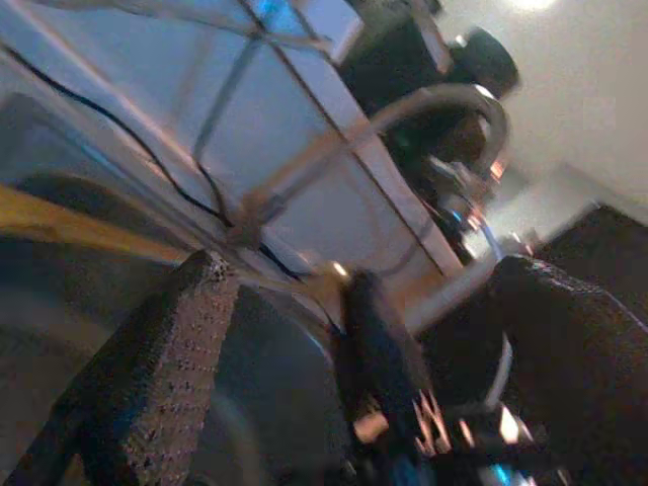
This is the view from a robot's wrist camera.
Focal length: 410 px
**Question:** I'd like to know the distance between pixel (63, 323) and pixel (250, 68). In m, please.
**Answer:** 0.331 m

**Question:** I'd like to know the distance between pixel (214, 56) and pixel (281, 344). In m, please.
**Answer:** 0.362 m

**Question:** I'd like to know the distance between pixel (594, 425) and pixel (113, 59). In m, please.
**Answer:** 0.478 m

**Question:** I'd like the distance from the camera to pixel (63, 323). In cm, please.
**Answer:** 42.1 cm

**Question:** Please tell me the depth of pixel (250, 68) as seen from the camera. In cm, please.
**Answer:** 44.2 cm

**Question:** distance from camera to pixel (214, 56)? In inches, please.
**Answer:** 16.7 in

